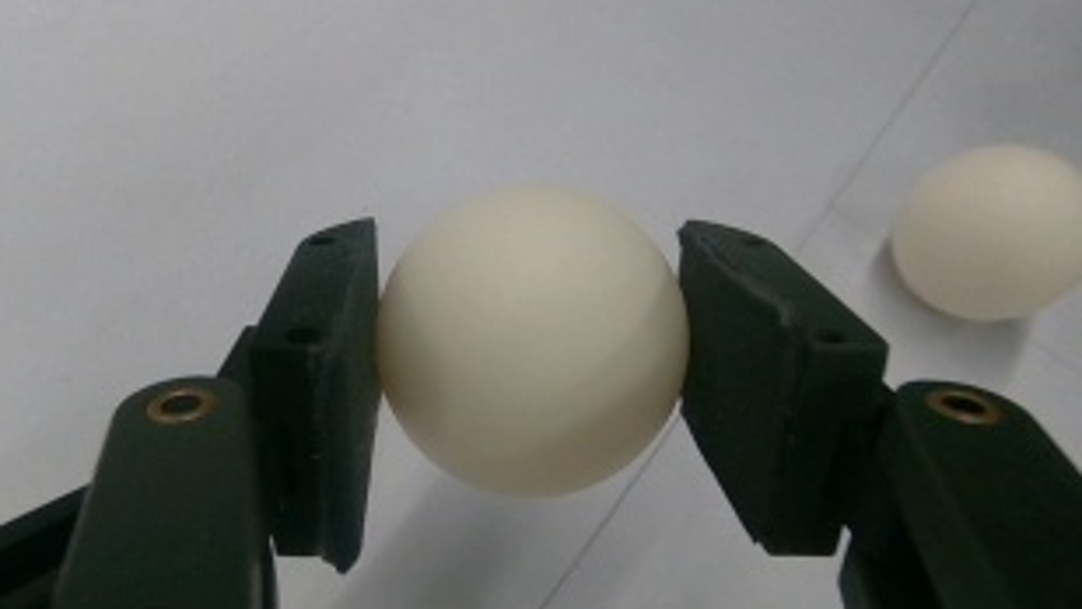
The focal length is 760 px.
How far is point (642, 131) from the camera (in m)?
0.204
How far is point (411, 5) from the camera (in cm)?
21.6
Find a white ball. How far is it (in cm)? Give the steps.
Location: (996, 232)
Edge pixels: (997, 148), (997, 320)
Apparent size = 320 - 148 = 172 px
True size: about 3.8 cm
Distance = focal length * true size / apparent size = 760 * 3.8 / 172 = 16.8 cm
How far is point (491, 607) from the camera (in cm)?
14.1
